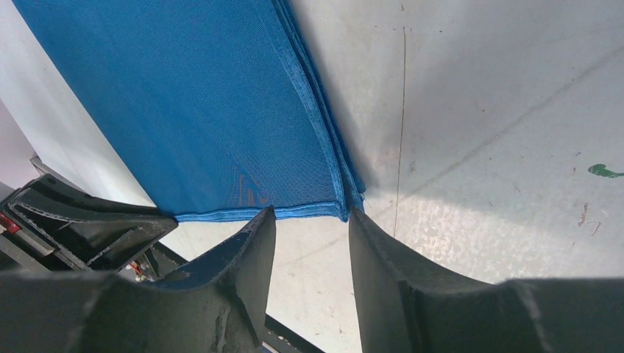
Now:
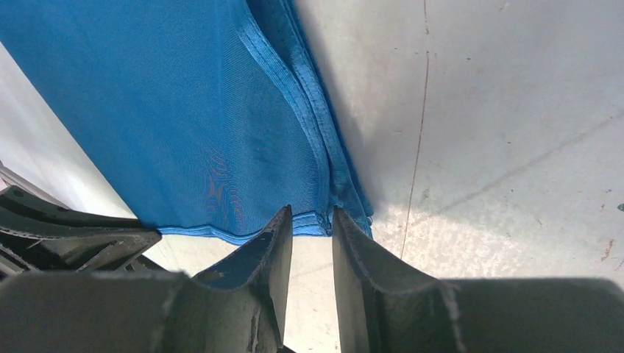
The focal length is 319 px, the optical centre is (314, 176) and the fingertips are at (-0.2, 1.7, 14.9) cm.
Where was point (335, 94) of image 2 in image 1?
[325, 74]
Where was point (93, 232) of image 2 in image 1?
[115, 217]
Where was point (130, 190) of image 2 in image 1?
[150, 179]
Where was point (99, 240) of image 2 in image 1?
[121, 225]
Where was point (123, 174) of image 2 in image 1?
[143, 162]
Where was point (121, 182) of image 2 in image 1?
[142, 171]
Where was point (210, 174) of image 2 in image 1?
[222, 163]
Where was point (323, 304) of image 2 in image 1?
[326, 286]
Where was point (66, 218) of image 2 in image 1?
[92, 204]
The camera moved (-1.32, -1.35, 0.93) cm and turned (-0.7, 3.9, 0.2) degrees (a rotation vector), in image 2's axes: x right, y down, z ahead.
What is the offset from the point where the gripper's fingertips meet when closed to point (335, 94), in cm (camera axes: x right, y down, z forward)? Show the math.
Match in image 1: (325, 74)
Lens distortion: small
Corrected for the turn = (325, 74) rotated by (0.7, -3.9, -0.2) degrees = (303, 70)
Parallax in x = 303 - 335 = -32 px
Pixels from centre = 303 - 314 = -11 px
Depth = (focal length · move right - pixels from centre · move ahead) / parallax = (319 · (-1.32) - (-11) · 0.93) / (-32) = (-421.08 - (-10.23)) / (-32) = -410.85 / (-32) = 12.8 cm
Right of the camera = (x - centre x) · depth / focal length = (335 - 314) · 12.8 / 319 = 0.8 cm
Down from the camera = (y - centre y) · depth / focal length = (94 - 176) · 12.8 / 319 = -3.3 cm
Offset = (right, down, depth) - fingertips = (0.8, -3.3, 12.8) - (-0.2, 1.7, 14.9) = (1.0, -5.0, -2.1) cm
Between the fingers? no
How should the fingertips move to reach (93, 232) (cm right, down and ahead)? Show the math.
Match in image 1: (115, 217)
Lens distortion: small, but the shift is too small to rely on once the turn is undone
Depth by eye ≈ 26.5 cm
Right of the camera ≈ -18.7 cm
Down from the camera ≈ 4.7 cm
Offset = (right, down, depth) - fingertips = (-18.7, 4.7, 26.5) - (-0.2, 1.7, 14.9) = (-18.5, 3.0, 11.6) cm
Between the fingers? no
